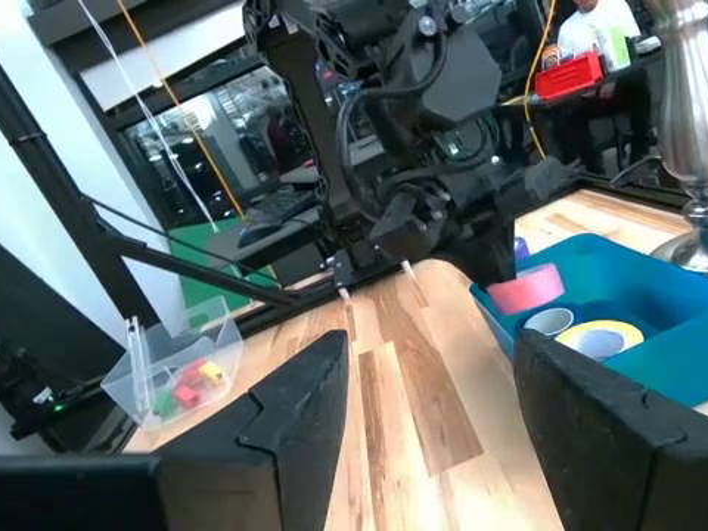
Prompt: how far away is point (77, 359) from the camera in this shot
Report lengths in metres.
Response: 2.693 metres

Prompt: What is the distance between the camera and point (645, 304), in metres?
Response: 0.378 metres

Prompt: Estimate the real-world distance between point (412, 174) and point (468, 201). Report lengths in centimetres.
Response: 5.0 centimetres

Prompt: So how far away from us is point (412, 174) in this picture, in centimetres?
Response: 37.2 centimetres

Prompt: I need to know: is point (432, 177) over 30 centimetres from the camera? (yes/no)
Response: yes

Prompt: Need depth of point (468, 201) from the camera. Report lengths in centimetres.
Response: 37.7 centimetres

